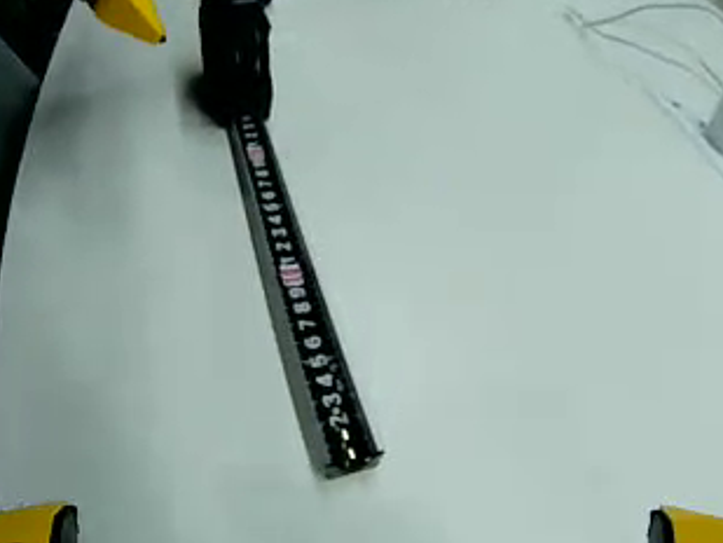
Going straight from the surface at (x=132, y=57) to the surface at (x=209, y=445) covers 0.340 meters.
Between the surface at (x=120, y=340) and the surface at (x=132, y=57), the lens is nearest to the surface at (x=120, y=340).
The surface at (x=17, y=473) lies at roughly 0.178 meters from the camera.
